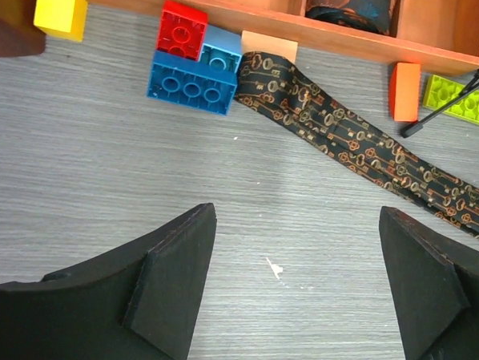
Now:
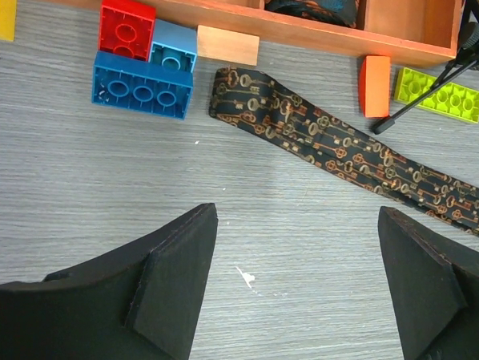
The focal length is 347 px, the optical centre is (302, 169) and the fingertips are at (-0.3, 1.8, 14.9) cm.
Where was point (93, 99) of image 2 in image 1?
[148, 93]
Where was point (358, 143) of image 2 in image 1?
[371, 138]
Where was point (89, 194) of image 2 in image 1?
[136, 181]
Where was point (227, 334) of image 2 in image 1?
[254, 323]
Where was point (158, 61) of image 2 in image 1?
[207, 61]
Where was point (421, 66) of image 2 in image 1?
[451, 75]
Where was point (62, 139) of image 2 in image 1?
[116, 129]
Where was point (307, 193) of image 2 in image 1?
[336, 191]
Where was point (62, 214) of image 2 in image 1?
[111, 198]
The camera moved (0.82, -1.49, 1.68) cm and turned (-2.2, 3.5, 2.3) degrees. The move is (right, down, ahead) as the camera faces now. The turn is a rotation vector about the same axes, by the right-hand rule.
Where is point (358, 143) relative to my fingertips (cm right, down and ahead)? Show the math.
Same point in image 1: (371, 138)
Lens distortion: too large to triangulate
Depth by eye ≈ 31.9 cm
Right of the camera = (x - centre x) · depth / focal length = (358 - 302) · 31.9 / 347 = 5.1 cm
Down from the camera = (y - centre y) · depth / focal length = (143 - 169) · 31.9 / 347 = -2.4 cm
From the fingertips = (right, down, depth) - fingertips = (5.1, -2.4, 31.9) - (-0.3, 1.8, 14.9) = (5.4, -4.2, 17.0) cm
Between the fingers? no
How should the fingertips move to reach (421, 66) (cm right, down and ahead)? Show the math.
Same point in image 1: (451, 75)
Lens distortion: small
With the camera's turn undone = (451, 75) rotated by (2.2, -3.5, -2.3) degrees = (424, 58)
Parallax in y = 58 - 66 = -8 px, too small to triangulate
Depth by eye ≈ 33.9 cm
Right of the camera ≈ 11.8 cm
Down from the camera ≈ -10.0 cm
From the fingertips = (right, down, depth) - fingertips = (11.8, -10.0, 33.9) - (-0.3, 1.8, 14.9) = (12.1, -11.8, 19.0) cm
Between the fingers? no
